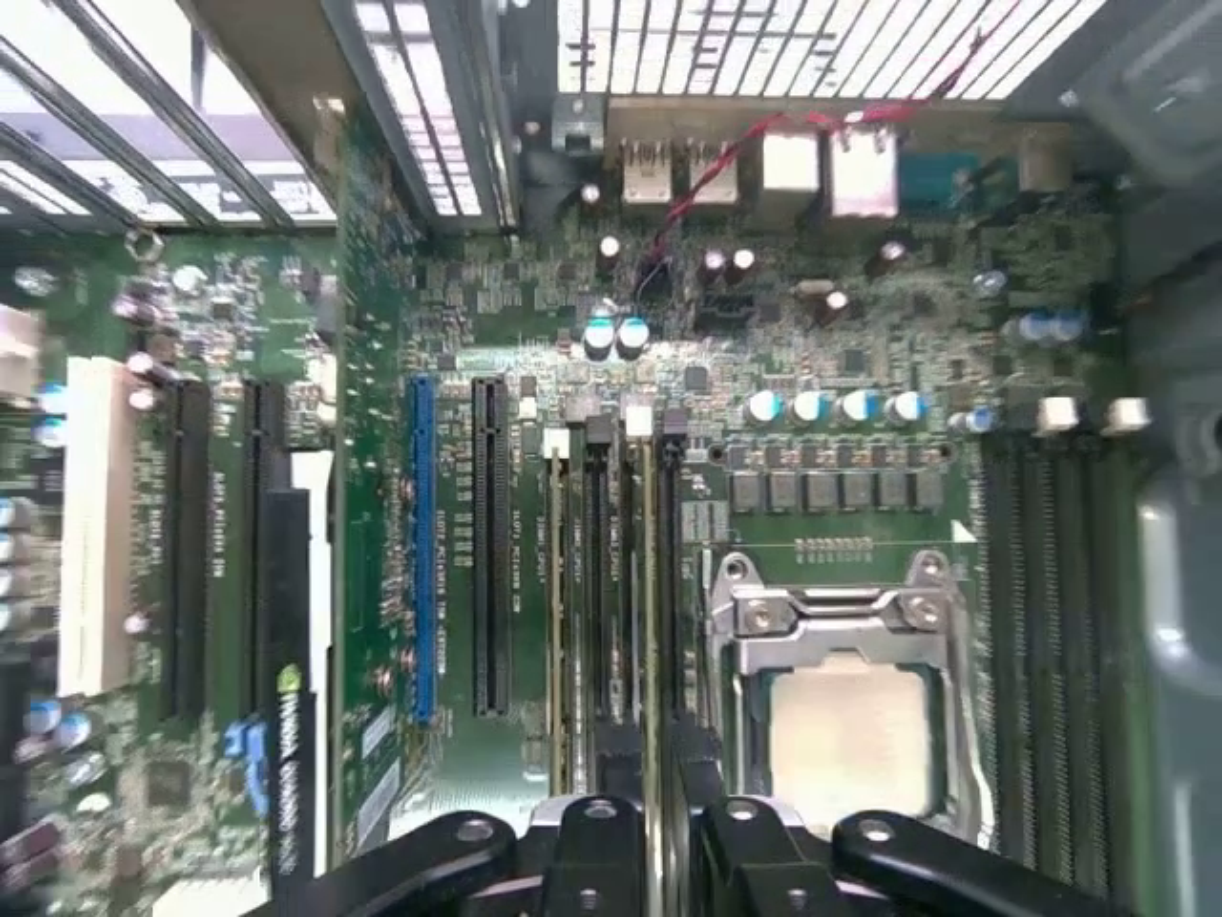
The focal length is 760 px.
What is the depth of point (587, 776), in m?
0.201
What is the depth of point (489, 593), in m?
0.206
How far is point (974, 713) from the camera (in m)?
0.210
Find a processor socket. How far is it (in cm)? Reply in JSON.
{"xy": [841, 709], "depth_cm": 20.4}
